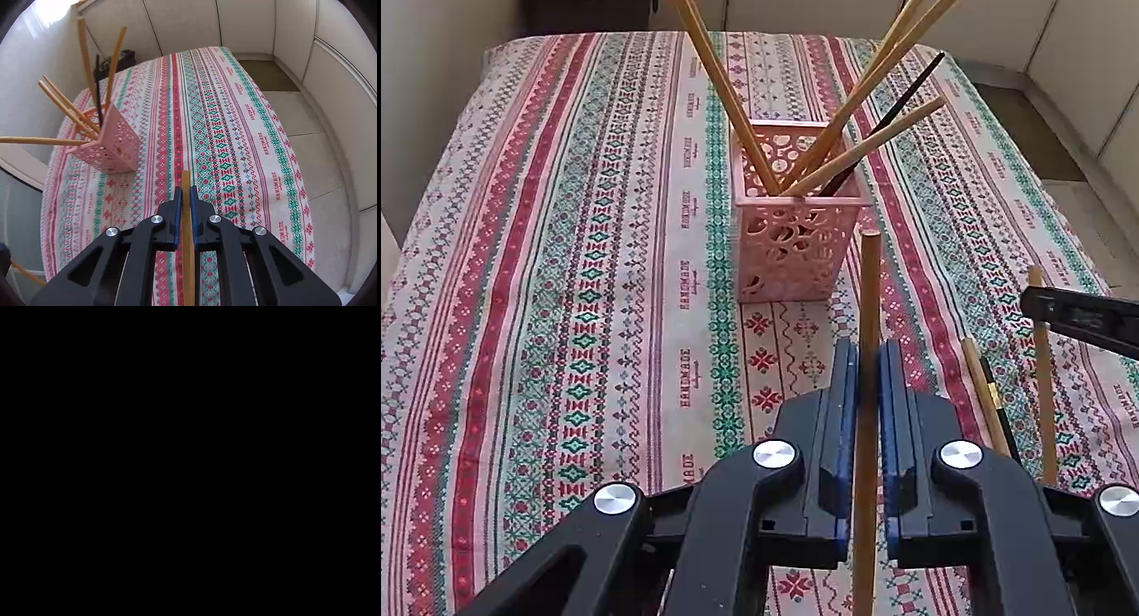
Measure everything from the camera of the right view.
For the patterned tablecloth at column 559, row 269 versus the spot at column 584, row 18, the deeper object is the spot at column 584, row 18.
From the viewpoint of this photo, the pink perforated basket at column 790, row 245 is 30.2 centimetres away.
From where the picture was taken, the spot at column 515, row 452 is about 26.7 centimetres away.
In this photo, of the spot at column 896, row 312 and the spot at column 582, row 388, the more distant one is the spot at column 896, row 312.
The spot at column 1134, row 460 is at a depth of 27.8 centimetres.
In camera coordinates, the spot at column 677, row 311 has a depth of 33.9 centimetres.
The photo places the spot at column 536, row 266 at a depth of 34.3 centimetres.
